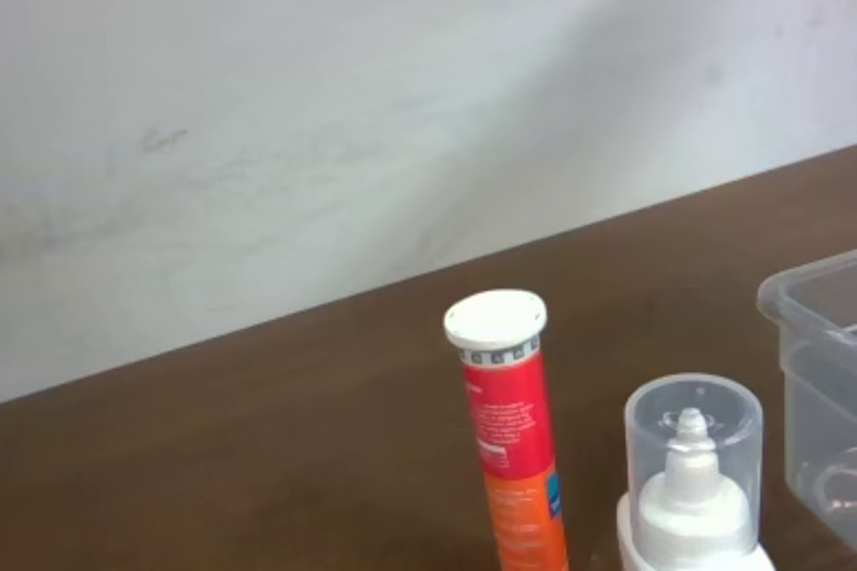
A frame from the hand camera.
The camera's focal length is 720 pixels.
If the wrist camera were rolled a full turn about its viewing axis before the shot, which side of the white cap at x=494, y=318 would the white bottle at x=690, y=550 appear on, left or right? right
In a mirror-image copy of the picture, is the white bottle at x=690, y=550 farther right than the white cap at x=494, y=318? no
